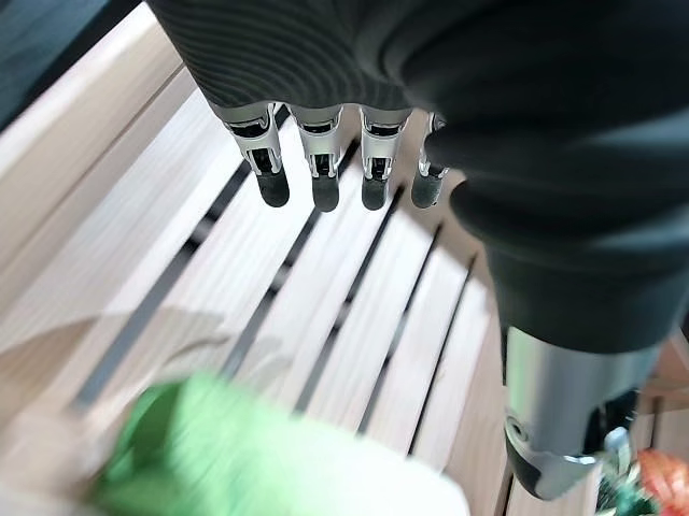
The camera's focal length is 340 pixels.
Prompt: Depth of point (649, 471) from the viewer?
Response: 51 centimetres, roughly.

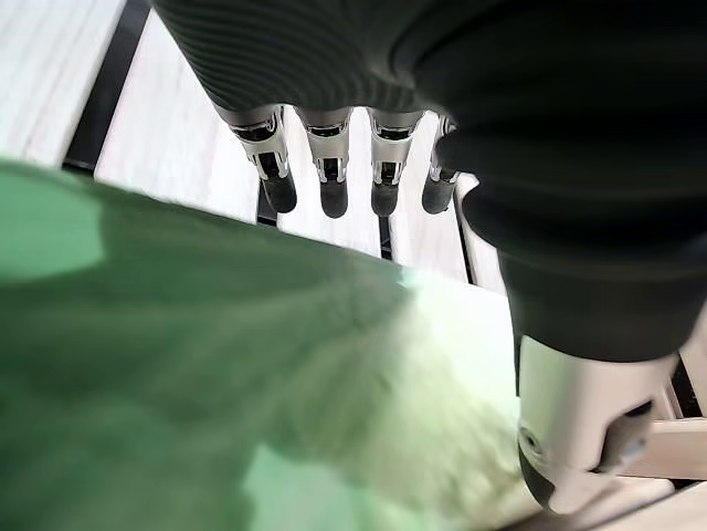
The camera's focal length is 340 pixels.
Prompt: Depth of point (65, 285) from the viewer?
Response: 13 centimetres, roughly.

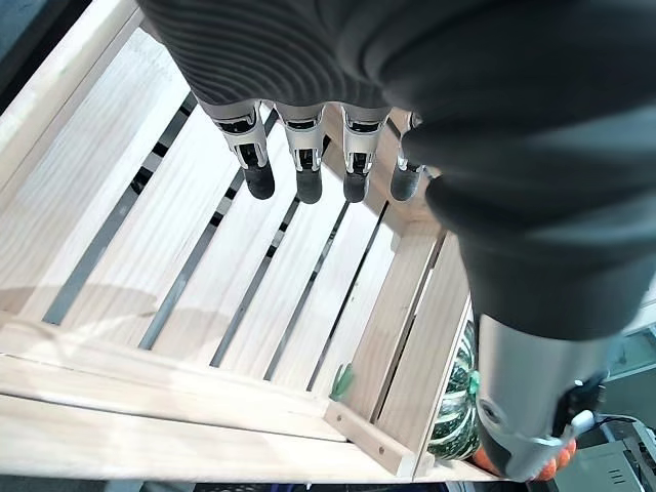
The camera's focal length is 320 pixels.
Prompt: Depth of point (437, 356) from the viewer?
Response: 43 centimetres, roughly.

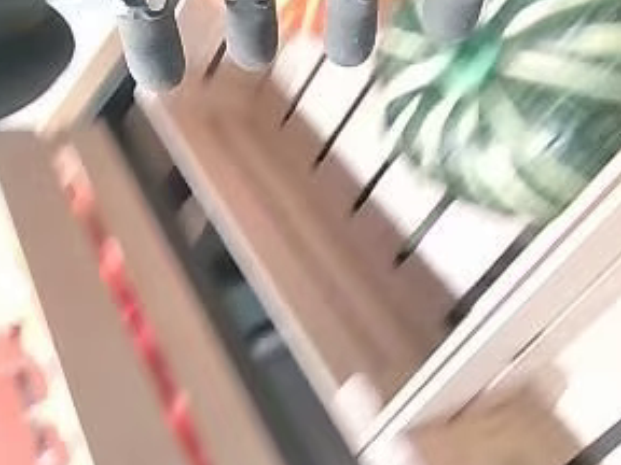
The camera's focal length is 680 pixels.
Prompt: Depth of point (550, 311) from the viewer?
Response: 47 centimetres, roughly.

